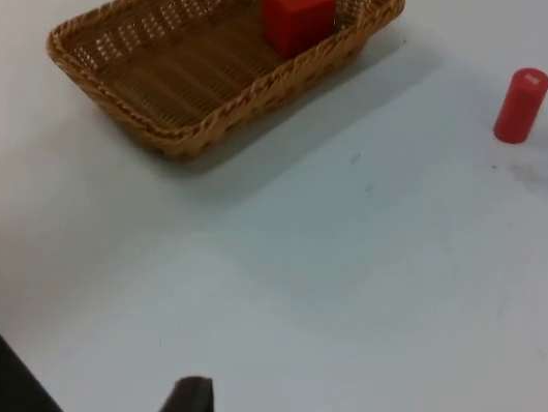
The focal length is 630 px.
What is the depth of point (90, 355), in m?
0.44
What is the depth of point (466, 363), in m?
0.42
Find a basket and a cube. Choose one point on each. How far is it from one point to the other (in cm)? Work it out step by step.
Basket: at (180, 76), depth ≈ 59.8 cm
Cube: at (298, 17), depth ≈ 56.9 cm
Offset in the image plane ≈ 11.7 cm
Depth offset = 59.8 − 56.9 = 2.9 cm
Total distance = √(offset in the image plane² + depth offset²) = √(11.7² + 2.9²) = 12.1 cm
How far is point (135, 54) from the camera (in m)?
0.61
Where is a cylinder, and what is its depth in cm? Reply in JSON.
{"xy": [520, 106], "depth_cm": 51.7}
